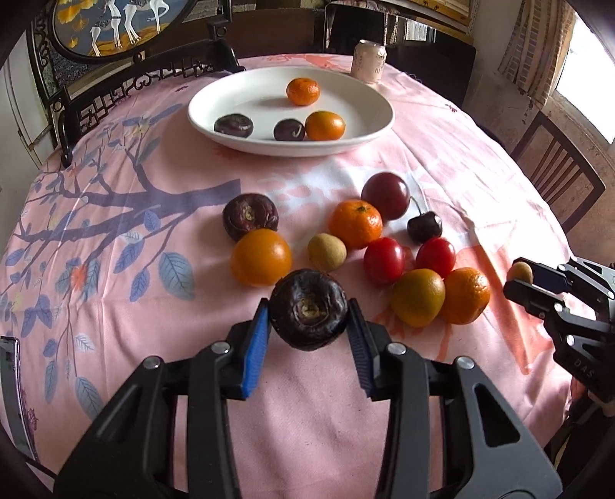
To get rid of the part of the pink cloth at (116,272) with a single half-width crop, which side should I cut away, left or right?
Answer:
left
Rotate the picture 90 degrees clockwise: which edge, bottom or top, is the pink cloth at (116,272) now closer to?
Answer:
top
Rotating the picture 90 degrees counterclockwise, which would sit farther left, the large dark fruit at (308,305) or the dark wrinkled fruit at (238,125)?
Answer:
the dark wrinkled fruit
